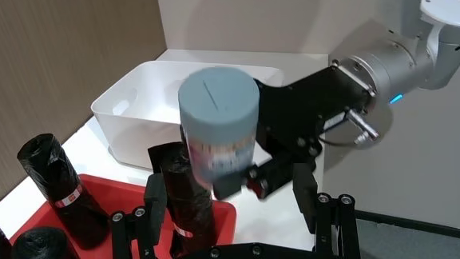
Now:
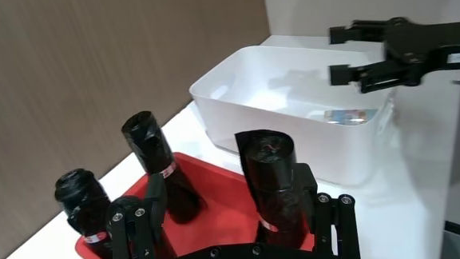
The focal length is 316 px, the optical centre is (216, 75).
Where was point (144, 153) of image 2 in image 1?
[46, 179]
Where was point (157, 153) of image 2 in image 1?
[62, 177]
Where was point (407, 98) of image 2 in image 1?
hidden
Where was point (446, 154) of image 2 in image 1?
hidden
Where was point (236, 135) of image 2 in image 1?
[149, 149]
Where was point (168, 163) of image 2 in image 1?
[74, 187]
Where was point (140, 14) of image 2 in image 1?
[30, 28]
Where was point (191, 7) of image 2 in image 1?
[86, 21]
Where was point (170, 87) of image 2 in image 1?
[65, 105]
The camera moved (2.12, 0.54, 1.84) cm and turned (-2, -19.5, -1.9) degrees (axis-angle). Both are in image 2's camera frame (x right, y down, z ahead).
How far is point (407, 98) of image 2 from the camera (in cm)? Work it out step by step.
In image 1: hidden, so can't triangulate
Estimated depth ≈ 57.1 cm
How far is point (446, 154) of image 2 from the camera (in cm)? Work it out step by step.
In image 1: hidden, so can't triangulate
Estimated depth ≈ 44.4 cm
